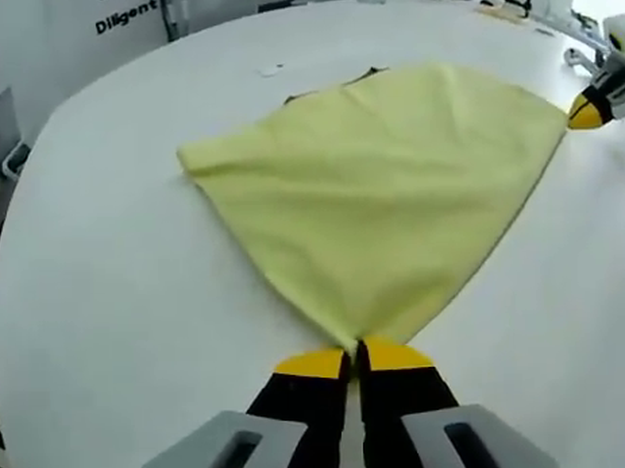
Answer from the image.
depth of the template seen at (369, 80)
No need to be exact.
~28 cm.
depth of the white table seen at (115, 297)
No need to be exact.
~16 cm.
depth of the pale yellow garment seen at (385, 182)
No need to be exact.
~18 cm.
depth of the point at (203, 382)
No need to be exact.
~12 cm.
depth of the point at (196, 414)
No need to be exact.
~11 cm.
depth of the point at (288, 321)
No need to be exact.
~14 cm.
quick check: the point at (397, 178) or the point at (396, 274) closer to cam?
The point at (396, 274).
